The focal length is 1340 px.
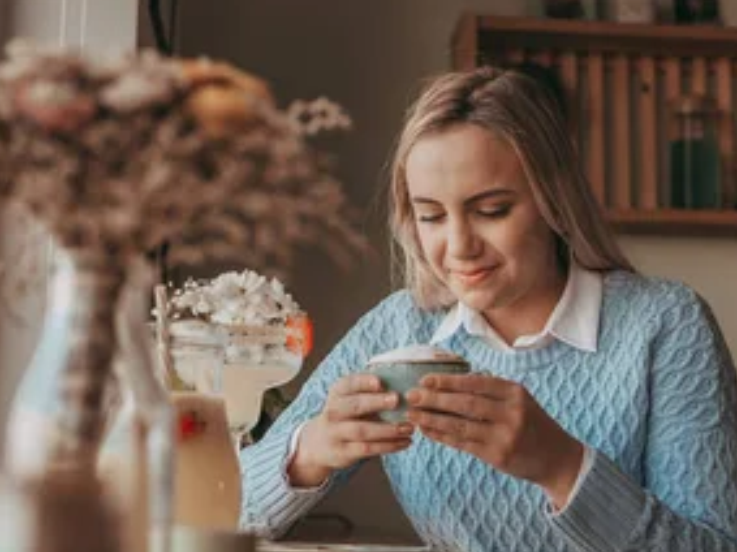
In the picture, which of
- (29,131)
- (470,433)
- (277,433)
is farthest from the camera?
(277,433)

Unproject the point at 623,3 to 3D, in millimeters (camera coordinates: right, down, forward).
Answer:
(674, -718, 3502)

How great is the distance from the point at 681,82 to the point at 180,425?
8.84 ft

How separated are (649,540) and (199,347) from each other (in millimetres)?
525

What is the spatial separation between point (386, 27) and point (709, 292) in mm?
1111

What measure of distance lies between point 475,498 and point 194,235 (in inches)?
47.9

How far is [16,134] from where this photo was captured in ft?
1.96

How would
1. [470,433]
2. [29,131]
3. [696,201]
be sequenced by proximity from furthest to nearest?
[696,201]
[470,433]
[29,131]

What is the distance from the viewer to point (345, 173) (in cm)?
353

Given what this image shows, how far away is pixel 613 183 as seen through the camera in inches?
136

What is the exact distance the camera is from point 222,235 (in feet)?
2.23

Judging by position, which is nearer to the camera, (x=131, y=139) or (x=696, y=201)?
(x=131, y=139)

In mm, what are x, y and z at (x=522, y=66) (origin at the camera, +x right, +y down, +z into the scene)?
(393, -536, 3397)

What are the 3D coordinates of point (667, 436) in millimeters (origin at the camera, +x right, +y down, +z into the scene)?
(377, 202, 1685)

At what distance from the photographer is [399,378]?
137 cm

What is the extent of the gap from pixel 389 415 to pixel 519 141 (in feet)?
1.98

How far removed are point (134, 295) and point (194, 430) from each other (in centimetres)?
46

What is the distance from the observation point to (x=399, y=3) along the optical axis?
3.57 meters

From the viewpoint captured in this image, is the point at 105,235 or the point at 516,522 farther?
the point at 516,522

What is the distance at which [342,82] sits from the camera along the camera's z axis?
355 centimetres

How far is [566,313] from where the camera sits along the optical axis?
6.27ft

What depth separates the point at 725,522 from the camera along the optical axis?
1.55 metres

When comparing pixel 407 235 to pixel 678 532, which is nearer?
pixel 678 532
